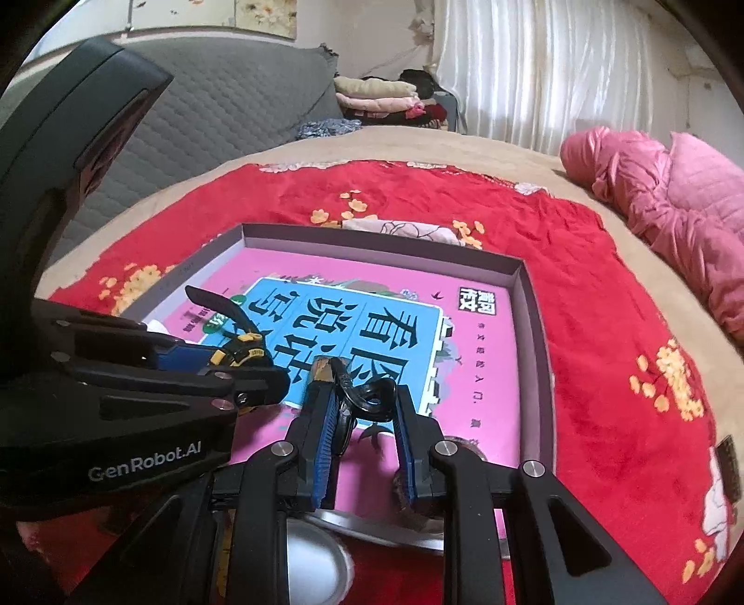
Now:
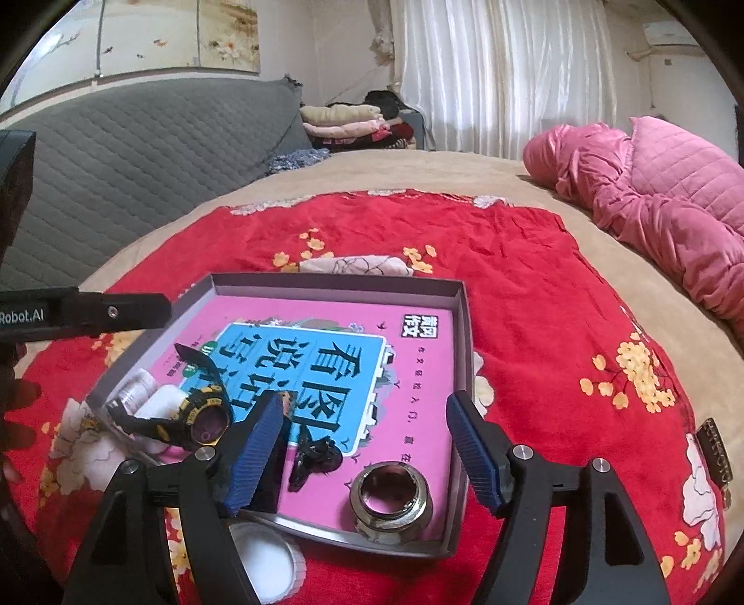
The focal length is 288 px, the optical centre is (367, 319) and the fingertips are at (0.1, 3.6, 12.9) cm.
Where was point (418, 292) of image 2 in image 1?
[475, 265]
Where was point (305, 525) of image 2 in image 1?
[354, 521]
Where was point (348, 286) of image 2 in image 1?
[399, 250]
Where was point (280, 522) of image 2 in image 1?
[326, 519]
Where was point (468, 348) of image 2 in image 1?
[536, 328]
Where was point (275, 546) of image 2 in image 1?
[318, 546]
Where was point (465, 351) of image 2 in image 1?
[532, 330]
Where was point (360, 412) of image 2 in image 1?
[420, 387]
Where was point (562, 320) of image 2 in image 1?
[610, 316]
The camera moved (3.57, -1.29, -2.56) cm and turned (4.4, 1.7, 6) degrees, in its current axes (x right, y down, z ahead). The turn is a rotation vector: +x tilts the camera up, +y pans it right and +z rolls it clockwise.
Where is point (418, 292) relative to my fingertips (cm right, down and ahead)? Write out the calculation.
Same point in image 1: (475, 265)
Lens distortion: too large to triangulate
Depth by eye ~ 27.2 cm
Right of the camera = (x - centre x) * depth / focal length = (418 - 367) * 27.2 / 288 = 4.8 cm
Down from the camera = (y - centre y) * depth / focal length = (292 - 319) * 27.2 / 288 = -2.5 cm
Offset = (right, down, depth) - fingertips = (4.8, -2.5, 27.2) - (0.1, 3.6, 12.9) = (4.7, -6.1, 14.3) cm
Would the fingertips close on that exact spot? no
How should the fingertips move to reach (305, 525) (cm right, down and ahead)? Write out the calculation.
Same point in image 1: (354, 521)
Lens distortion: too large to triangulate
Depth by eye ~ 12.1 cm
Right of the camera ~ -3.3 cm
Down from the camera ~ 10.9 cm
Offset = (right, down, depth) - fingertips = (-3.3, 10.9, 12.1) - (0.1, 3.6, 12.9) = (-3.4, 7.3, -0.8) cm
Would the fingertips close on that exact spot? no
